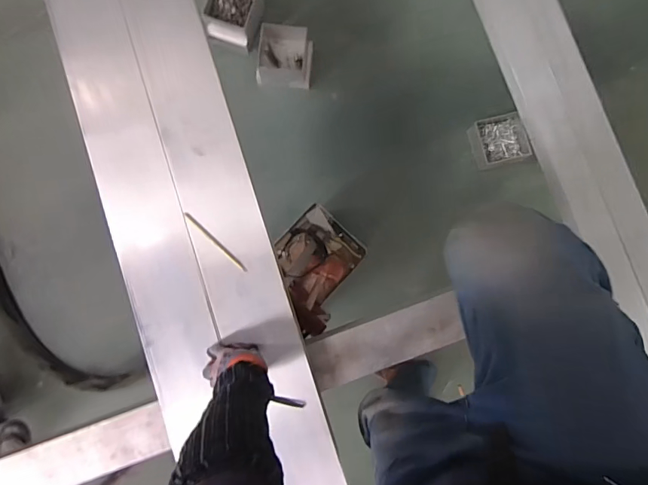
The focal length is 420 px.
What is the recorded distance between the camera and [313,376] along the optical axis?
819 mm

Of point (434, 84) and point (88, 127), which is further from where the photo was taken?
point (434, 84)

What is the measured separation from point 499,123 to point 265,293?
1003mm

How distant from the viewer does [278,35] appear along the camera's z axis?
4.523 ft

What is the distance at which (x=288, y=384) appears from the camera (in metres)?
0.82

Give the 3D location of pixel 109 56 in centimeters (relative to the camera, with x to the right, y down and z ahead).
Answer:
(-43.9, -38.2, 85.9)

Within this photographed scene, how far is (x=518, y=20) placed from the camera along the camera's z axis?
85.1 cm

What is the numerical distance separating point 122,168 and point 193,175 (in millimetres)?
142

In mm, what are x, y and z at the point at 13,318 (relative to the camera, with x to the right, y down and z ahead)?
(-1022, 252, 1381)

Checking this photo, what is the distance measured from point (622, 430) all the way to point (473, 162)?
1145 millimetres

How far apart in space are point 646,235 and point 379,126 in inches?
33.89

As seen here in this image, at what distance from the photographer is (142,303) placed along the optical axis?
0.82 metres

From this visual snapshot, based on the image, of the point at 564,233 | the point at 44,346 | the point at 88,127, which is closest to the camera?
the point at 564,233

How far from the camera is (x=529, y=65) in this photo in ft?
2.77

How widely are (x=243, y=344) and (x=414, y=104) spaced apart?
3.333 ft

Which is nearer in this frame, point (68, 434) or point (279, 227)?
point (68, 434)

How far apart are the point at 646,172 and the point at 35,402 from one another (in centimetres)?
227.2

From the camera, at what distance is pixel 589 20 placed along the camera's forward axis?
1.60m

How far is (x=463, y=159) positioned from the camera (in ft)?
4.64

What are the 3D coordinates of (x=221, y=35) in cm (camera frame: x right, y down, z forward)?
(-34.3, -68.9, 139.7)

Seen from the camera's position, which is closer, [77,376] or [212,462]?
[212,462]

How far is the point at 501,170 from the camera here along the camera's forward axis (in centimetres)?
141.0

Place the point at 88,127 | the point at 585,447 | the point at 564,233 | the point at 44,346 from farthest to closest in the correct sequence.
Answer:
the point at 44,346
the point at 88,127
the point at 564,233
the point at 585,447
